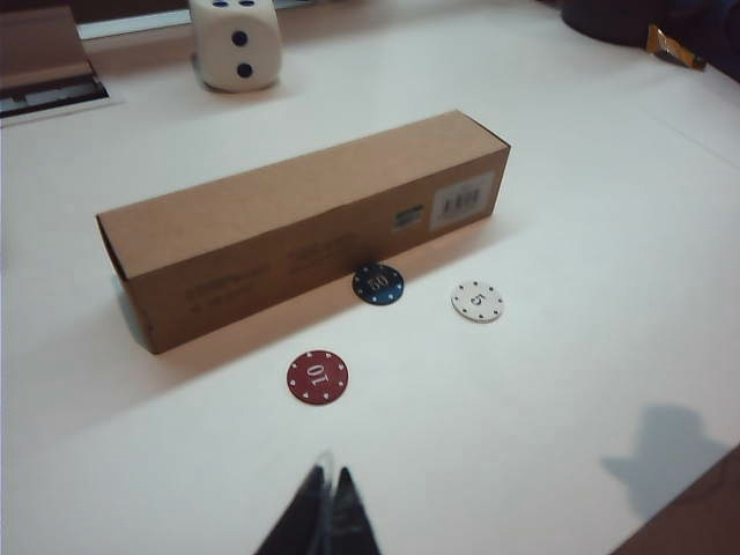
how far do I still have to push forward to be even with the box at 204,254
21.0 cm
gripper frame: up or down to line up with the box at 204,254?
down
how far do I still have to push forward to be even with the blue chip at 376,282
27.5 cm
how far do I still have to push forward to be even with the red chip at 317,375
19.6 cm
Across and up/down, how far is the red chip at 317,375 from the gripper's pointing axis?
left by 3.2 cm / down by 13.5 cm
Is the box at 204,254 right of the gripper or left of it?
left
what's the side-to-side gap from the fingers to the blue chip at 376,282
right by 0.4 cm
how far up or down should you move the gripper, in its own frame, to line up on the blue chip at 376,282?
down by 11.2 cm
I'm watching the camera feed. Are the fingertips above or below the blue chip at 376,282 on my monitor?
below
